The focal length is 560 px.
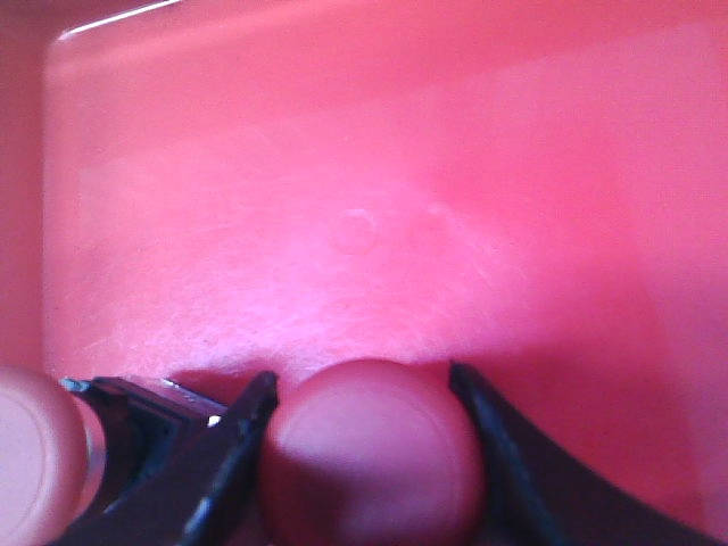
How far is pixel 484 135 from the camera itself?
0.578 ft

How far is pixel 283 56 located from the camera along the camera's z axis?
0.20 meters

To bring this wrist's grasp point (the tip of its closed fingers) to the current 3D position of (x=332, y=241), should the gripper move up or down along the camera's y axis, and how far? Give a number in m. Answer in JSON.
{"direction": "up", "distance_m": 0.038}

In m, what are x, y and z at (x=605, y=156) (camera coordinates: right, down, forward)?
(0.073, -0.031, 0.167)

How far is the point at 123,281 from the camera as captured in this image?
0.628 ft

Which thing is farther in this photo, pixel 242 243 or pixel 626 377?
pixel 242 243

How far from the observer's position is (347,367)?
0.09 meters

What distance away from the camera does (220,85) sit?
0.20 meters

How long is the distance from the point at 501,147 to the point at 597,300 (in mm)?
54

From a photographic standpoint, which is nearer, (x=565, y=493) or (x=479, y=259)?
(x=565, y=493)

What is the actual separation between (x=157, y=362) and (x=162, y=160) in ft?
0.23

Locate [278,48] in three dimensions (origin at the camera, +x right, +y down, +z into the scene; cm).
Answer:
(-2.9, -7.4, 19.8)

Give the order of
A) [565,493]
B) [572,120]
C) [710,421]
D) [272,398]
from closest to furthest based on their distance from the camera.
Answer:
[565,493], [272,398], [710,421], [572,120]

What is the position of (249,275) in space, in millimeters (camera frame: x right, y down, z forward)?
(-36, 5, 183)

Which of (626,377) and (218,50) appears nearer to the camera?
(626,377)

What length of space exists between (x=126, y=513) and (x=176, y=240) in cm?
13.3

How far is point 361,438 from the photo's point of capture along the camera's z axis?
0.09m

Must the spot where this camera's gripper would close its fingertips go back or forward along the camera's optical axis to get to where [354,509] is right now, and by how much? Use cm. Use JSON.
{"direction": "back", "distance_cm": 3.2}

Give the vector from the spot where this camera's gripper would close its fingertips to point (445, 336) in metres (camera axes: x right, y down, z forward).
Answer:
(0.022, -0.009, 0.049)

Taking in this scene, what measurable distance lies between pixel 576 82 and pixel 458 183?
1.85 inches

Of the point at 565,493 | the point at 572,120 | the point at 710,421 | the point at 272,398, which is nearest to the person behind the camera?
the point at 565,493

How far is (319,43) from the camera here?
0.639ft

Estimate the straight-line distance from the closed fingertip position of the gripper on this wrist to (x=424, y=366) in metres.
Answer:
0.05

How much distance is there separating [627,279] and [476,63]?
82mm

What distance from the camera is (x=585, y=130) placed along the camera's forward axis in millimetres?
170

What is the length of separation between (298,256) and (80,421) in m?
0.09

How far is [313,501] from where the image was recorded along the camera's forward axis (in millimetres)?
85
